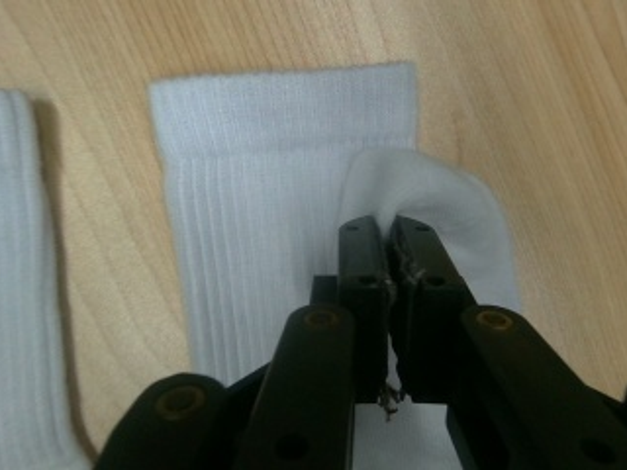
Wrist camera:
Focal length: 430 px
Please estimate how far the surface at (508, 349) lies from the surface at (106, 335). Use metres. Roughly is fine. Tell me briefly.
The Euclidean distance from the surface at (508, 349) to the surface at (106, 335) measures 0.10 metres.

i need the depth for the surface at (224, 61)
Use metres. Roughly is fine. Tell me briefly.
Looking through the camera, the surface at (224, 61) is about 0.12 metres away.

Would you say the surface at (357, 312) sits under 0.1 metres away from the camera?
yes

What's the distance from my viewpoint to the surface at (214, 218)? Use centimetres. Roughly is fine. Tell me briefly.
Measured from the camera, the surface at (214, 218) is 12 centimetres away.

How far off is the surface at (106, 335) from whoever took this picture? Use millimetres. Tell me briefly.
The z-distance from the camera to the surface at (106, 335) is 119 millimetres.

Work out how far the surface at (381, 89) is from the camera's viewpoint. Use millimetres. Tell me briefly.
From the lens, the surface at (381, 89) is about 122 millimetres away.

